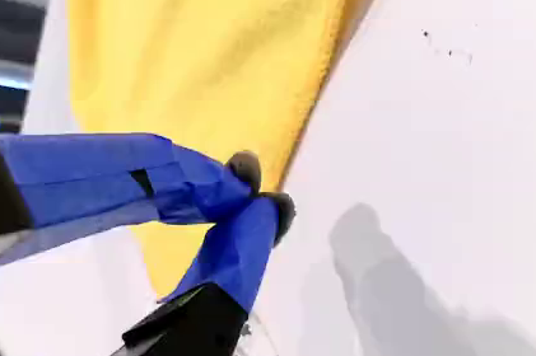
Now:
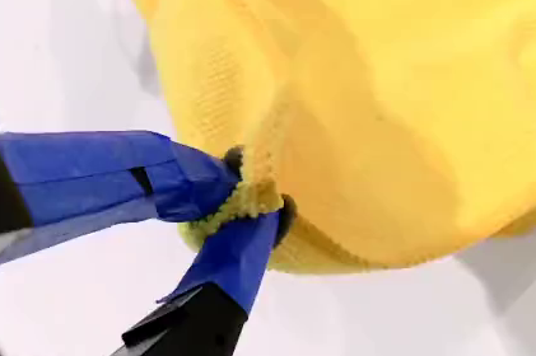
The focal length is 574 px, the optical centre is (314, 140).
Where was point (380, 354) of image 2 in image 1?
out of view
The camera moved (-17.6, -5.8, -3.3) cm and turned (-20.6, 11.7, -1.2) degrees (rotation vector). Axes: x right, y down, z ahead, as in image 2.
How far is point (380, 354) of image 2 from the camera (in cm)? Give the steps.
Match in image 1: out of view, so can't triangulate
Depth by eye ≈ 27.1 cm
